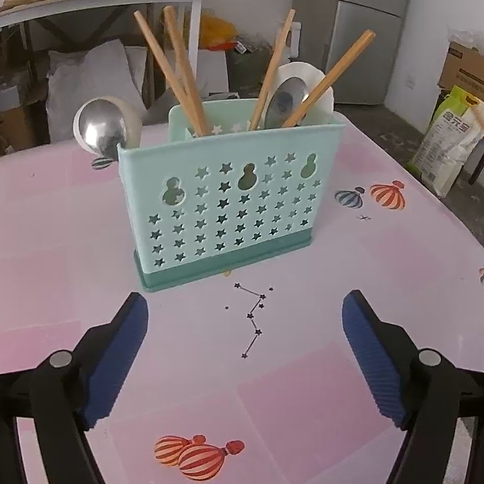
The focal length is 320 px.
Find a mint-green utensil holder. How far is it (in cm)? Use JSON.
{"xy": [223, 201], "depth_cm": 24.7}
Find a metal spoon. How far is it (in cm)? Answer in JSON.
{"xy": [291, 92], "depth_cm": 24.0}
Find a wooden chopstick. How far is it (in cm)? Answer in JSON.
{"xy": [297, 118], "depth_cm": 22.4}
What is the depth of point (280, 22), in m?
2.077
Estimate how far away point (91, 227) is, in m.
0.319
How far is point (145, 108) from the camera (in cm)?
150.7
